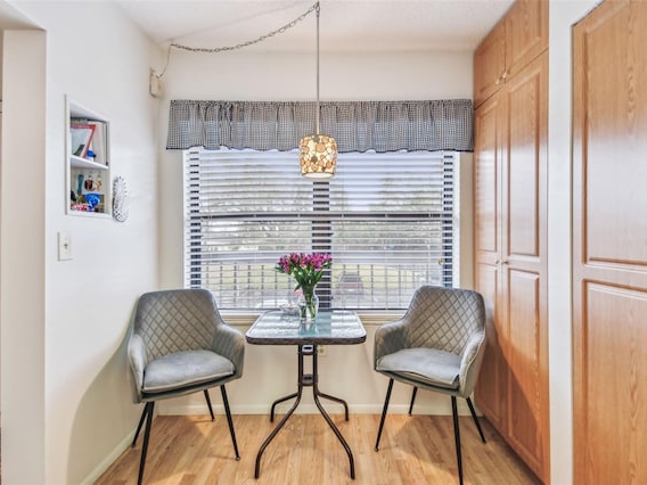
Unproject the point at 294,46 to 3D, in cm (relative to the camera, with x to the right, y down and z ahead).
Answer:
(-20, -137, 245)

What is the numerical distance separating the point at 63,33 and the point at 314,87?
58.1 inches

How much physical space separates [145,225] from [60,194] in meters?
0.78

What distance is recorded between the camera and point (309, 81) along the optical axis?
8.30 ft

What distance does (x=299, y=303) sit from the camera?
2237 mm

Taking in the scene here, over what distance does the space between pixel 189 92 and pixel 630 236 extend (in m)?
2.62

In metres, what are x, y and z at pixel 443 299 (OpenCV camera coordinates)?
(0.80, 0.38, 2.35)

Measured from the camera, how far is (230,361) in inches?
80.1

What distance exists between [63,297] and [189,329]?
0.83 meters

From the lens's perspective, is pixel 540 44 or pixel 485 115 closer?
pixel 540 44

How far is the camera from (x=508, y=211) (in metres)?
2.00

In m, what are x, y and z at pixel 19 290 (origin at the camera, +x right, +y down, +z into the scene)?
(-1.26, 0.20, 1.46)

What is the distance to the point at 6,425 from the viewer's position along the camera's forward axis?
57.2 inches

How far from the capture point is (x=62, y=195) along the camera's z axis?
156 centimetres

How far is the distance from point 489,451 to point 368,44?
270cm

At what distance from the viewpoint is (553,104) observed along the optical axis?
1589 millimetres

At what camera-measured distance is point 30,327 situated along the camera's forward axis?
146 centimetres

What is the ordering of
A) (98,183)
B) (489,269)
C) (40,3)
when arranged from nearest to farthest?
(40,3)
(98,183)
(489,269)

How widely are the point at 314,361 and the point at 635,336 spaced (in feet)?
4.89

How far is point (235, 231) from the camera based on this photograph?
103 inches

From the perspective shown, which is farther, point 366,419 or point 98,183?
point 366,419

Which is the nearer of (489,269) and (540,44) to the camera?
(540,44)

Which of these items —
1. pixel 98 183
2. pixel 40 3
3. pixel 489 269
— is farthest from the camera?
pixel 489 269
